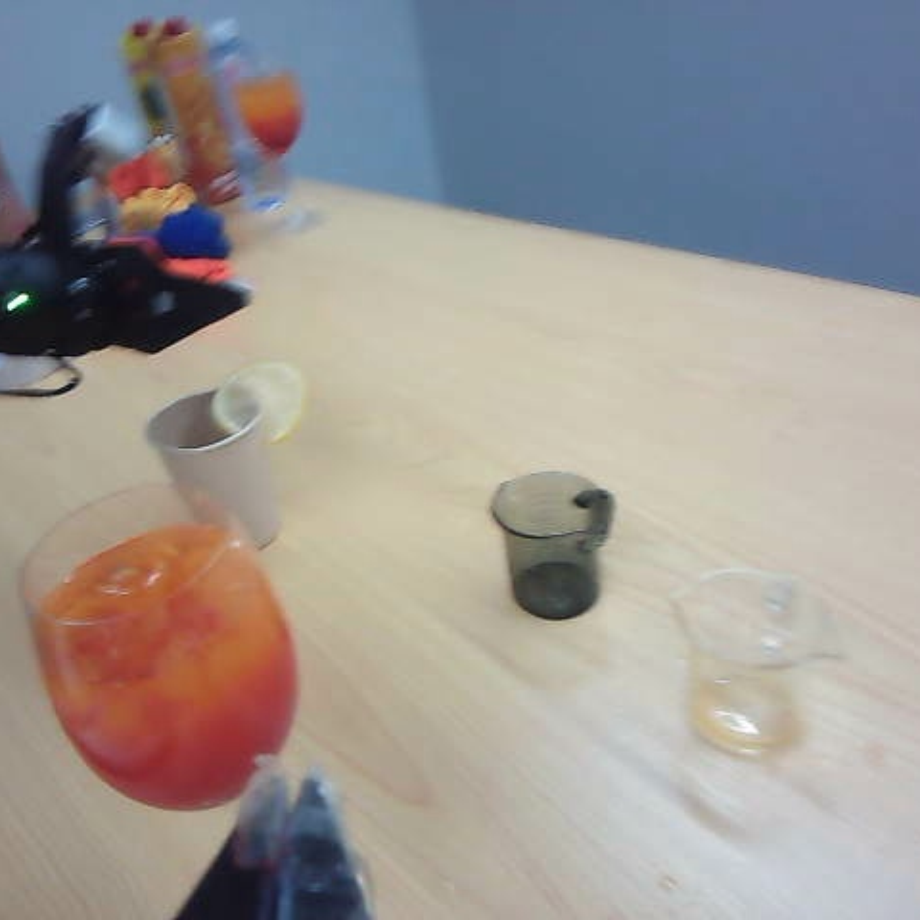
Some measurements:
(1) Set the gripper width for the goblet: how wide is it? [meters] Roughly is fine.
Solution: About 0.07 metres
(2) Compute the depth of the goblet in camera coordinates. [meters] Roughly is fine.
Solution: About 0.24 metres
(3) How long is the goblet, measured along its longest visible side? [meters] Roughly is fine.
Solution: About 0.10 metres
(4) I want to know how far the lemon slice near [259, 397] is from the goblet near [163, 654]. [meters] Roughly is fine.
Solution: About 0.32 metres
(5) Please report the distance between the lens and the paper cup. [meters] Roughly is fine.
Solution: About 0.52 metres
